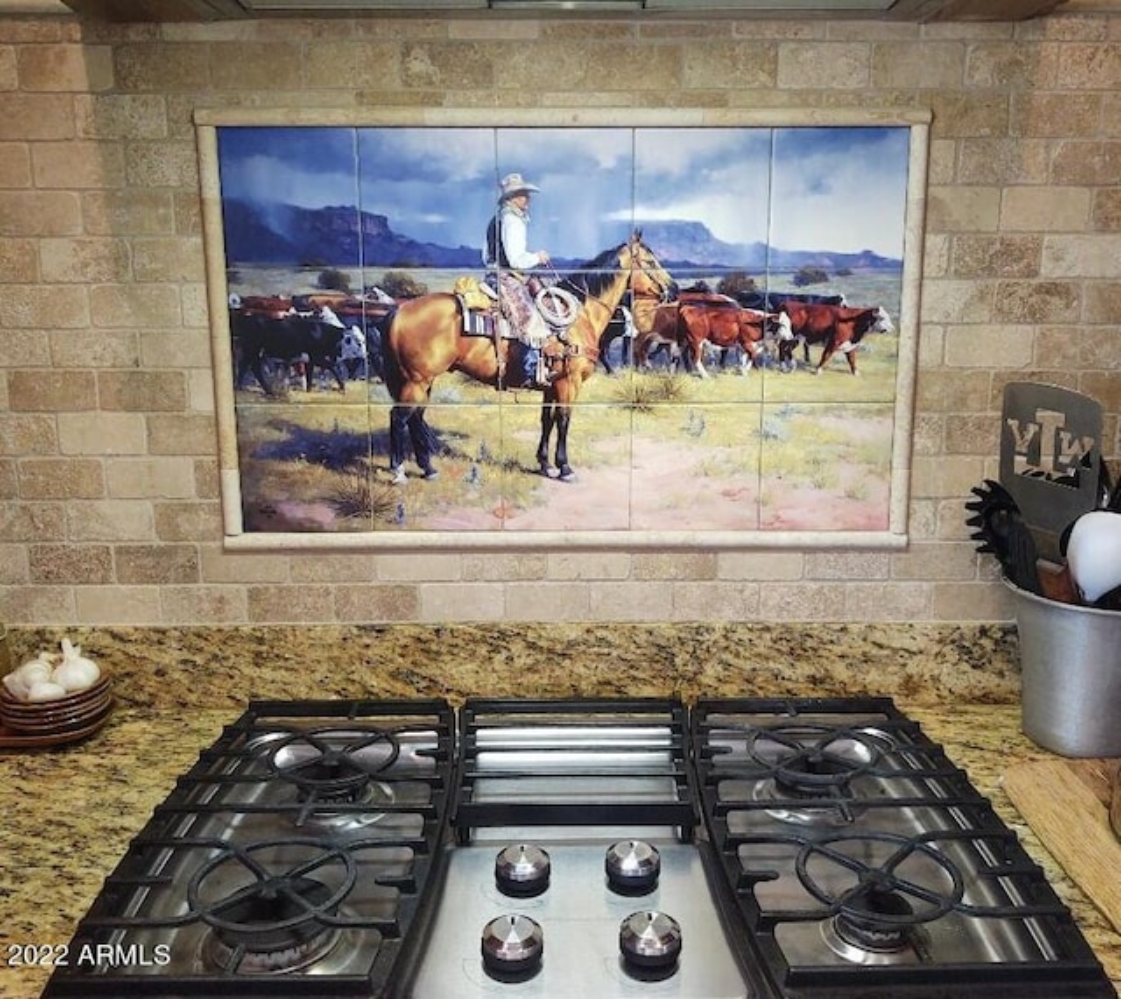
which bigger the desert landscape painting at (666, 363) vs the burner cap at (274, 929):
the desert landscape painting
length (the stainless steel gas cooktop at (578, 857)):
0.76 m
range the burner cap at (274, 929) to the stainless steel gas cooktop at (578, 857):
0.27 m
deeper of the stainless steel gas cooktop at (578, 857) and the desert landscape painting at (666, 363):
the desert landscape painting
